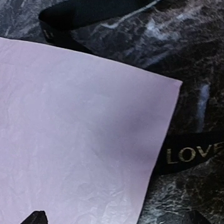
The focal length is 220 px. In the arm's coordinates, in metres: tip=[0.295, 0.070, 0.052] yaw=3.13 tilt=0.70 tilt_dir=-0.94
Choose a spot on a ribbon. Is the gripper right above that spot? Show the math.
Ribbon: at (196, 152)
Where the gripper would land: (144, 199)
Error right in the picture ≈ 0.033 m
Error up in the picture ≈ 0.032 m
Picture right, in the arm's axes = (cos(yaw), sin(yaw)) = (cos(3.13), sin(3.13)) = (-1.000, 0.012)
Picture up, in the arm's axes = (-sin(yaw), cos(yaw)) = (-0.012, -1.000)
Move = error right × picture right + error up × picture up = 0.033 × (-1.000, 0.012) + 0.032 × (-0.012, -1.000) = (-0.033, -0.032) m
New position = tip + move = (0.295, 0.070) + (-0.033, -0.032) = (0.262, 0.038) m
Length of the move = √((-0.033)² + (-0.032)²) = 0.046 m
Lined up (within 0.02 m)? 0.046 ≥ 0.02, so no
